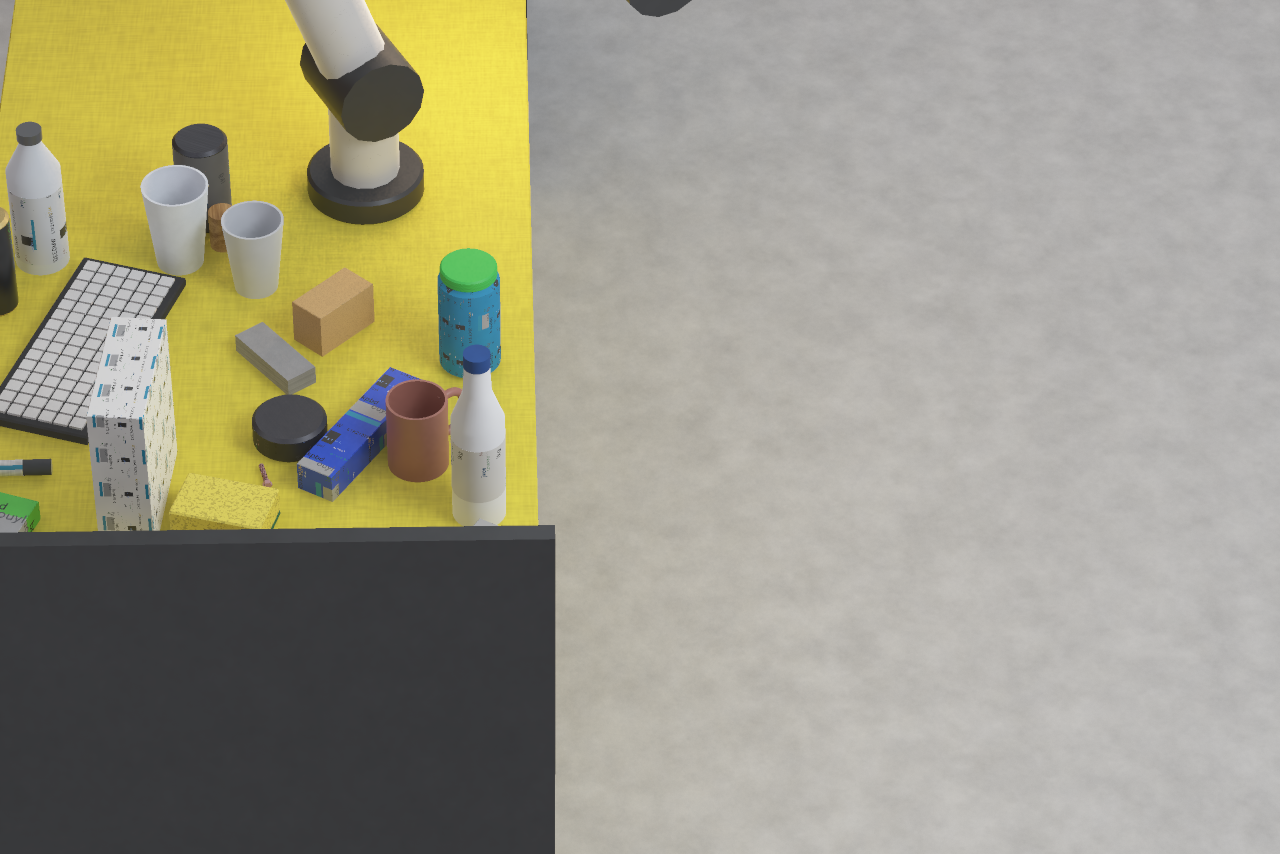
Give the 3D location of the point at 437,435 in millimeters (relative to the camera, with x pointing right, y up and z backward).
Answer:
(-226, -9, -4413)

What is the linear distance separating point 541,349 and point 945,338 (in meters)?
0.61

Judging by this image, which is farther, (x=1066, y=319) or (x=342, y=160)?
(x=1066, y=319)

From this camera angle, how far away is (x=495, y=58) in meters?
5.05

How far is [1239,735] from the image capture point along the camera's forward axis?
5311 mm

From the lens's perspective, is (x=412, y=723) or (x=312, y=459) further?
(x=312, y=459)

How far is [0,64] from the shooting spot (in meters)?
6.41

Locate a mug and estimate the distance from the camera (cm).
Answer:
(418,429), 439.5 cm

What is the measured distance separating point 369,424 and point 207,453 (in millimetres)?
188

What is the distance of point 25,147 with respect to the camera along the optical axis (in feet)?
15.12

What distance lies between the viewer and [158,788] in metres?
4.01

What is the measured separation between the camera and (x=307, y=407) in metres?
4.49

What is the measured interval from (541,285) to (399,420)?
5.344 feet

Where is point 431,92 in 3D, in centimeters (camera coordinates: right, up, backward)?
(-26.3, 42.3, -499.6)

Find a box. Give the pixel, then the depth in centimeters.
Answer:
(132, 426), 423.2 centimeters

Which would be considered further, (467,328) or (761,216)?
(761,216)

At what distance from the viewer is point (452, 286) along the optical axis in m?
4.49

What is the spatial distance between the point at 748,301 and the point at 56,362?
164.9cm

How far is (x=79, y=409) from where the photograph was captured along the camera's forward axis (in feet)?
14.78
